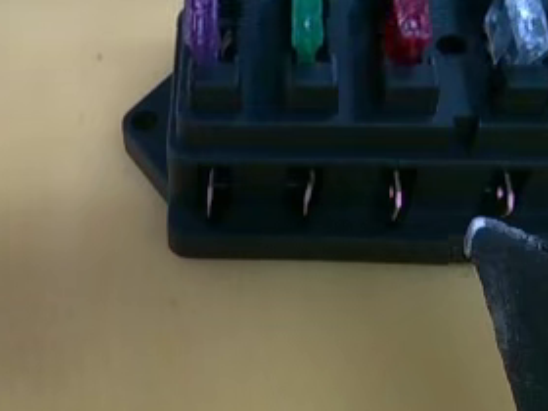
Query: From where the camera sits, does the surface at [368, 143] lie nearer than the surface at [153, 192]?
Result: Yes
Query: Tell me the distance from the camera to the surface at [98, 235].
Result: 5.7 in
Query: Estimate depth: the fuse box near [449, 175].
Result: 5.3 in
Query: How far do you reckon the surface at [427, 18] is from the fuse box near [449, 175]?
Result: 1.0 in
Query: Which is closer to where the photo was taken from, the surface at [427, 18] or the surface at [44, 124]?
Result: The surface at [427, 18]
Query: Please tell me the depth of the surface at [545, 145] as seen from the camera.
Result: 5.2 in
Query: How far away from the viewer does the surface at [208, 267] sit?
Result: 5.6 in
